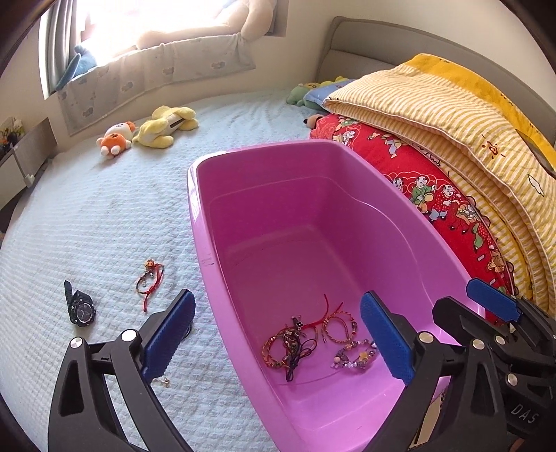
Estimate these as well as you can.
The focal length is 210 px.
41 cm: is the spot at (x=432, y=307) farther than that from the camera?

no

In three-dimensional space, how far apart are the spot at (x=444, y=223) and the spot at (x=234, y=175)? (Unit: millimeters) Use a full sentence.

The actual distance between the spot at (x=444, y=223) and the spot at (x=234, y=175) is close to 320 mm.

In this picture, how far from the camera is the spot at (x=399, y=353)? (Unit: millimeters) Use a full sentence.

Seen from the camera, the spot at (x=399, y=353) lies at a depth of 67 mm.

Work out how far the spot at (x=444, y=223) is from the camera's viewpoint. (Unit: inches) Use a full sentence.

The spot at (x=444, y=223) appears at a camera distance of 9.5 in.

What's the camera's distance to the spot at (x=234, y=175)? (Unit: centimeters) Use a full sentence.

The spot at (x=234, y=175) sits 30.2 cm from the camera.

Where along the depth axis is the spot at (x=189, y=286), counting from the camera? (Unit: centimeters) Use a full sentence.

Measured from the camera, the spot at (x=189, y=286) is 33.9 cm away.

